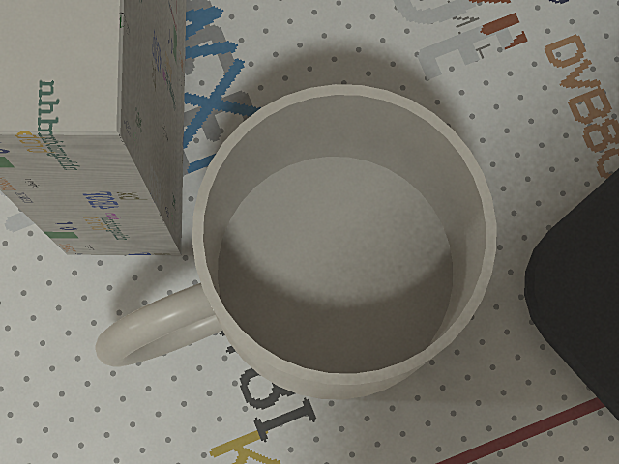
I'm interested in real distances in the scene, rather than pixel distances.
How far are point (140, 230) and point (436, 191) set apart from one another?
3.79 inches

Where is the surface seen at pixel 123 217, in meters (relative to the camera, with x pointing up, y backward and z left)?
(0.004, -0.414, 0.053)

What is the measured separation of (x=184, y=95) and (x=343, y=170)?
6.0 cm

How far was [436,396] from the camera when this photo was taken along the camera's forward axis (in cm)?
48.1

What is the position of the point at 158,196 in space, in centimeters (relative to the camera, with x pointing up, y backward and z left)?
(1.0, -40.0, 4.1)

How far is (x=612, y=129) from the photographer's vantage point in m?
0.496

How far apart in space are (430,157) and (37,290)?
141 mm

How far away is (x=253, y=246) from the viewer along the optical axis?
0.484 meters

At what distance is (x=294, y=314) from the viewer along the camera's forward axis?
0.481 metres

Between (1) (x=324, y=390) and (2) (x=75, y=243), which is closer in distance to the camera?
(1) (x=324, y=390)

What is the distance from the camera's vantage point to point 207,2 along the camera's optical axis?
502 mm

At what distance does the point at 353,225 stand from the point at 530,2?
100 mm

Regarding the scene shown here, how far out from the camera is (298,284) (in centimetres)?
48.2

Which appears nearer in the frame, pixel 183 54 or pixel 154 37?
pixel 154 37

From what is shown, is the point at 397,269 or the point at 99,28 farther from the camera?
the point at 397,269

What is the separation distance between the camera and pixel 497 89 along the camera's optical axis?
1.634 feet

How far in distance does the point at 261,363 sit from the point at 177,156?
0.282 ft

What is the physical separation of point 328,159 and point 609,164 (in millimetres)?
95

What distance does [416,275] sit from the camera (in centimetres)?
48.3

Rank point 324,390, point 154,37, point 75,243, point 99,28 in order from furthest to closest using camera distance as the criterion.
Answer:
point 75,243, point 324,390, point 154,37, point 99,28

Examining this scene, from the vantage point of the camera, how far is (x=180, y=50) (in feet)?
1.563

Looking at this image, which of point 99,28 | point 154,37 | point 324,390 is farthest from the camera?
point 324,390

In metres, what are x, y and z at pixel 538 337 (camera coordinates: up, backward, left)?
(-0.035, -0.485, -0.076)
